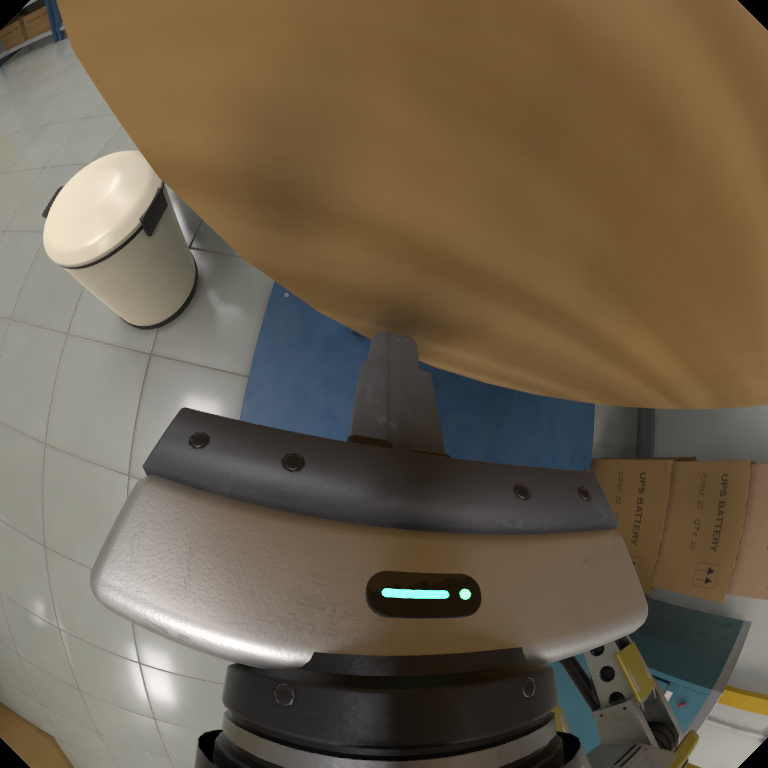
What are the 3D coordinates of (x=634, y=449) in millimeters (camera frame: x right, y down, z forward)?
(1240, 324, 1189)

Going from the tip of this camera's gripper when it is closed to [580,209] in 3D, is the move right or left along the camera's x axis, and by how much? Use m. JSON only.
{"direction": "right", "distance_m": 0.043}

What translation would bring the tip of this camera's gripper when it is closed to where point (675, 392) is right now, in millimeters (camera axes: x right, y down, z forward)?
(213, 22, 11)

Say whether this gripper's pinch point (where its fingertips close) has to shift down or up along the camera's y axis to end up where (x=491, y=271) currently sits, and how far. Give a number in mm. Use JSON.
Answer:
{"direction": "up", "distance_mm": 20}

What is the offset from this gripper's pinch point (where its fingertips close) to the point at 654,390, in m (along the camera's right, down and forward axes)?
(0.194, 0.021, 0.018)

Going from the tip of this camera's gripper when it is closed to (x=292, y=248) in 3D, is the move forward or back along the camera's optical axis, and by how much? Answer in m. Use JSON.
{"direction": "back", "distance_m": 0.055}

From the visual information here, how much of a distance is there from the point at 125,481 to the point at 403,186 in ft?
2.783

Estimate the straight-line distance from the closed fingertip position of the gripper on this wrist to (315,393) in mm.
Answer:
588

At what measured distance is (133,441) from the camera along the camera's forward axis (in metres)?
0.580

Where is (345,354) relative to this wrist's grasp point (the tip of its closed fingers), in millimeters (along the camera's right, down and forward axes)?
(-96, -55, 600)

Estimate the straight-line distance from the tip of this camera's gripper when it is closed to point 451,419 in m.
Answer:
0.702

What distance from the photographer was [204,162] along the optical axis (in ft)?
0.186

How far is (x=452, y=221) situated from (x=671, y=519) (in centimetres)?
120.3

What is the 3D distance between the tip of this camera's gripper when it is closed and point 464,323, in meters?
0.038

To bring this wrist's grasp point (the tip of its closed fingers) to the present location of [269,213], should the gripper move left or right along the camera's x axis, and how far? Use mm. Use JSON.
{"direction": "left", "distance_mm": 37}

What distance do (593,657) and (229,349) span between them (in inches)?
39.86

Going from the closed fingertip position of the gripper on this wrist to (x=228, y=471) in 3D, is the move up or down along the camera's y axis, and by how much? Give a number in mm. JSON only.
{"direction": "down", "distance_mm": 32}

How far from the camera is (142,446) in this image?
586 mm

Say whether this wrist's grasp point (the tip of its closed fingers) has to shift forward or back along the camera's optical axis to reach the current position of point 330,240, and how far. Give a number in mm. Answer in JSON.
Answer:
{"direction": "back", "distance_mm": 61}

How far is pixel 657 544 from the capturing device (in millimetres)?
669
